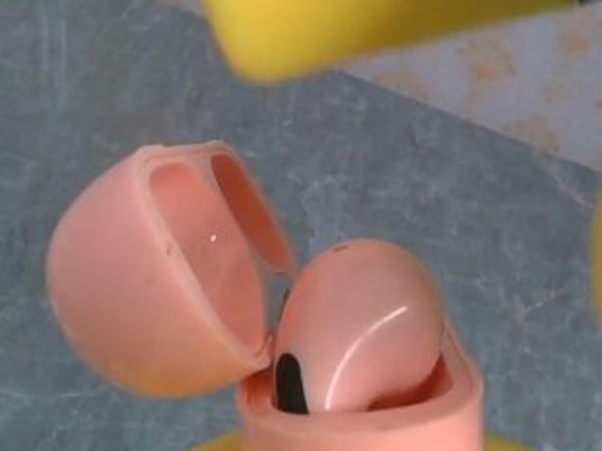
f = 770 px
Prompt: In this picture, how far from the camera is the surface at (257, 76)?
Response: 0.083 m

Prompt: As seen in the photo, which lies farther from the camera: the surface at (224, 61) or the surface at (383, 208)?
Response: The surface at (224, 61)

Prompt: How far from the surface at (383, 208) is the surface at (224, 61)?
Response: 0.224 m

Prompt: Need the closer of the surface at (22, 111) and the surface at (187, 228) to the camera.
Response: The surface at (187, 228)

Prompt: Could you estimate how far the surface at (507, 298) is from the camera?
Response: 0.533 m

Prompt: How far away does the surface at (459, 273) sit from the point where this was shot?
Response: 0.544 m

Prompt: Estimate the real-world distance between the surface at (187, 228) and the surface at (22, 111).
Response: 0.566 m

